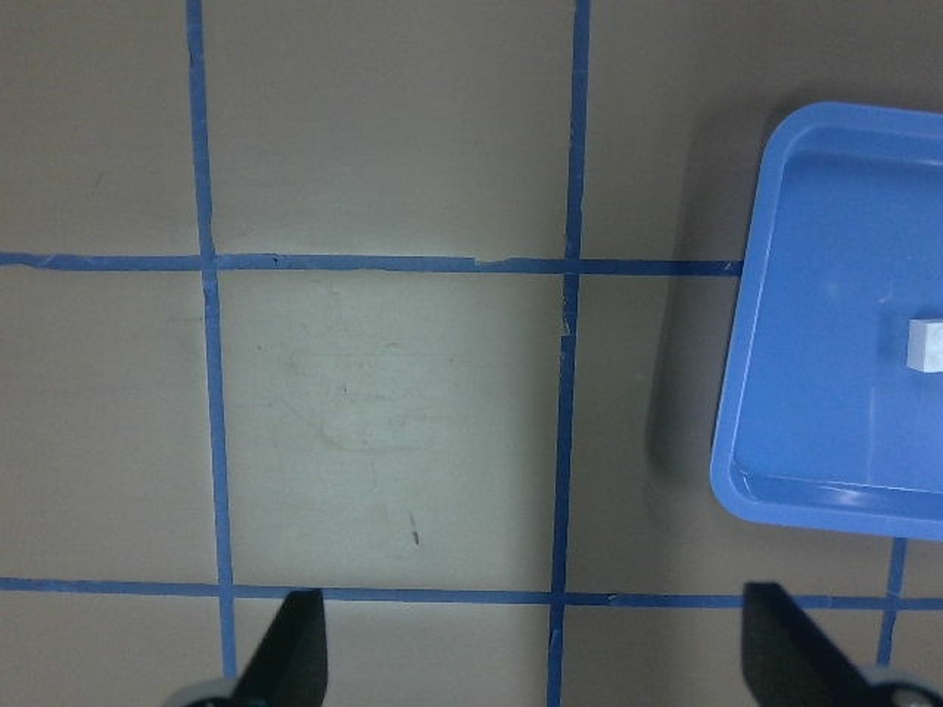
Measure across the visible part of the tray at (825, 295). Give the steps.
True size: about 26.7 cm
Opposite edges: (826, 103), (826, 529)
Size in the image = 529 - 103 = 426 px
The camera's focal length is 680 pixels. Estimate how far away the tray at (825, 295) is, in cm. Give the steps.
Distance = focal length * true size / size in the image = 680 * 26.7 / 426 = 42.6 cm
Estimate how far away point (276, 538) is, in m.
0.490
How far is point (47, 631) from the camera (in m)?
0.506
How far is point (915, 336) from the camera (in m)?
0.446
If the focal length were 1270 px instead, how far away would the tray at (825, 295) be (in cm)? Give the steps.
Distance = focal length * true size / size in the image = 1270 * 26.7 / 426 = 79.6 cm
